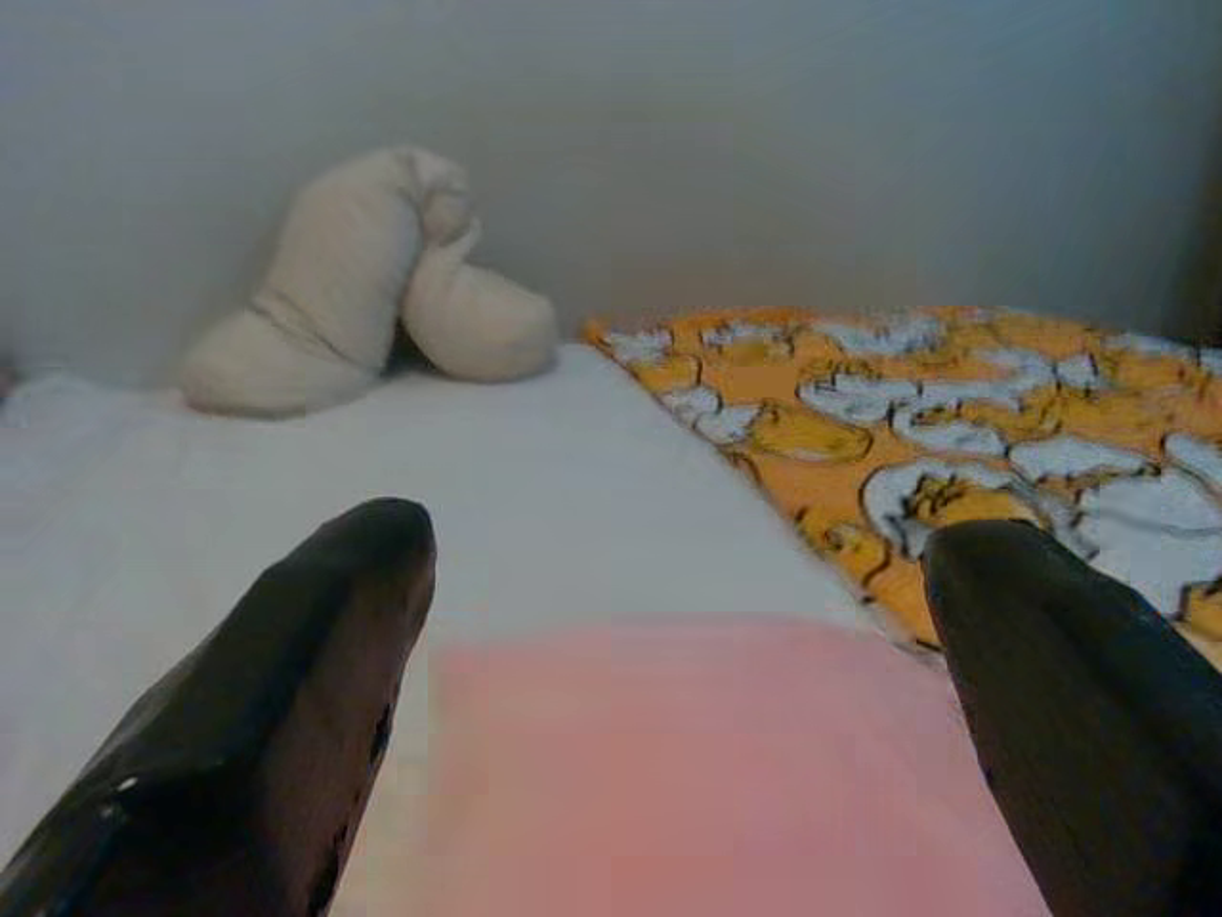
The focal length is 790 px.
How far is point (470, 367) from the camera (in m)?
1.034
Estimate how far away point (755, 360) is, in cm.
109.0
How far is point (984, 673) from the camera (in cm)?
8.8
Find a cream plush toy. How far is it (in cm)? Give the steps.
Pixel: (352, 289)
Opposite edges: (338, 167), (373, 384)
Size in the image = √((373 - 338)² + (384 - 167)²) = 220 px
Physical size ≈ 27.5 cm
Distance from the camera = focal length · physical size / size in the image = 790 · 27.5 / 220 = 98.8 cm
